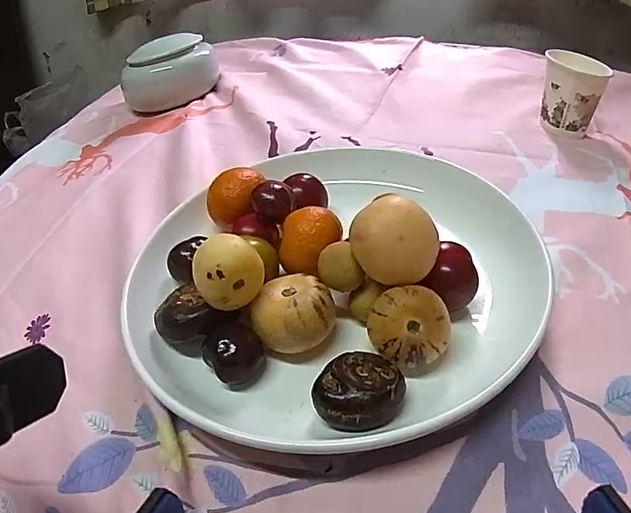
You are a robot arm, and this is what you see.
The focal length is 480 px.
Operator: Quick one: depth of the lidded jar @ (168, 66)?
Robot: ~58.0 centimetres.
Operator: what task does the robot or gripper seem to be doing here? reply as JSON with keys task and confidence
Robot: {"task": "possibly picking or sorting fruit on a plate", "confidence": "low"}
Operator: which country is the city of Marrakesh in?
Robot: Morocco
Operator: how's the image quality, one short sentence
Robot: It's a bit soft and grainy, but the main objects are easy to make out.
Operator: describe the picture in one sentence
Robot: A large pale plate holding assorted round fruit and some dark, shiny round items sits on a pink patterned tablecloth, with a lidded white jar and a paper cup behind it and dark gripper parts at the edges.
Operator: Who is nearer to the camera, the paper cup @ (577, 92) or pixel (154, 237)?
Robot: Pixel (154, 237).
